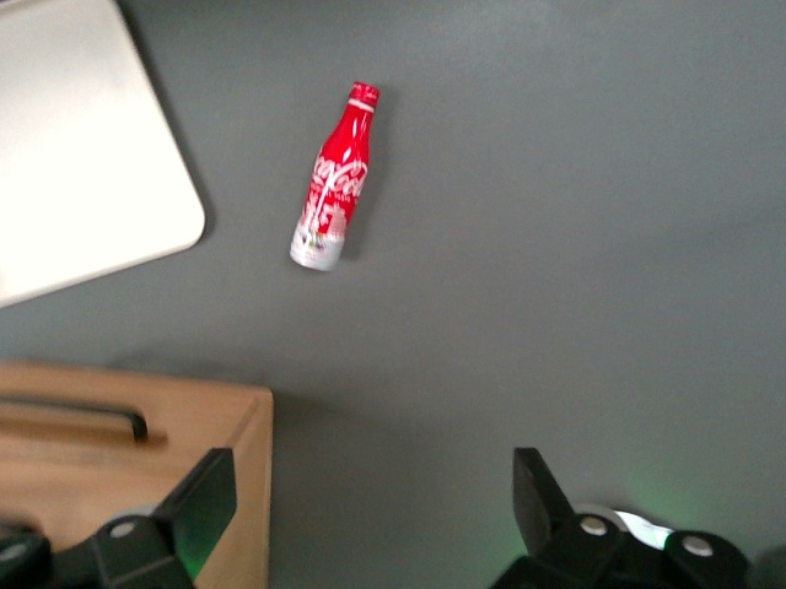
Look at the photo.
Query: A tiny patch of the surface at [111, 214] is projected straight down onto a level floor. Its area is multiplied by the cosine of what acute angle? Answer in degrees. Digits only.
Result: 0
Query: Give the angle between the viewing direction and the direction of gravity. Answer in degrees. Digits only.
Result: 17
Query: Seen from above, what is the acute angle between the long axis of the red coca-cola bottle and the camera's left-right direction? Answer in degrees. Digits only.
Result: 71
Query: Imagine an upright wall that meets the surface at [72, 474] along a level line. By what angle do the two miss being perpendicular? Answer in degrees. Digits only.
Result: 88
